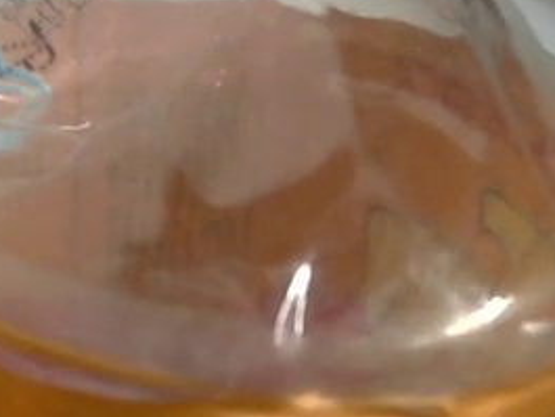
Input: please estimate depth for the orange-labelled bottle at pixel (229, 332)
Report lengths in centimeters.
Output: approx. 5.4 cm
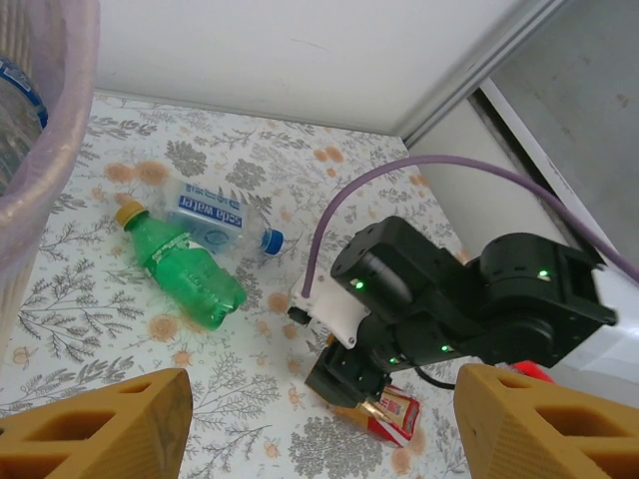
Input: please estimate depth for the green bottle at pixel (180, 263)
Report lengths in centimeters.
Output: approx. 39.7 cm
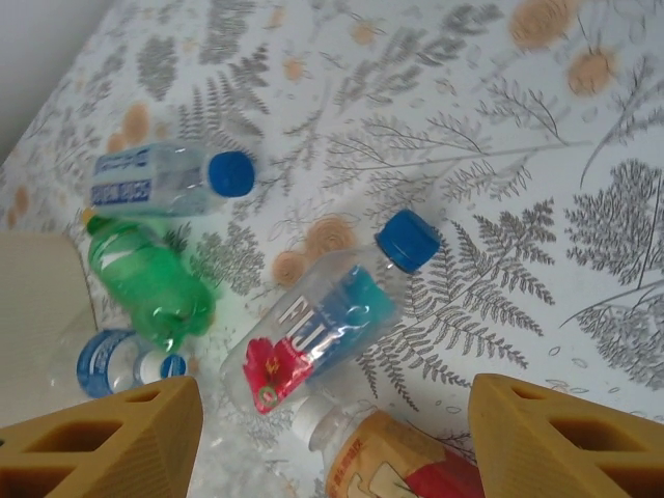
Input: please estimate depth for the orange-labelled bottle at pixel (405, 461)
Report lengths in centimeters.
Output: approx. 21.0 cm
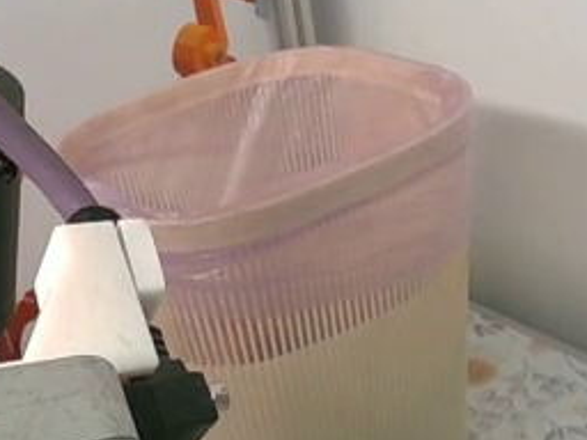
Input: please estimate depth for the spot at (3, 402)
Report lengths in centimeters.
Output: approx. 11.7 cm
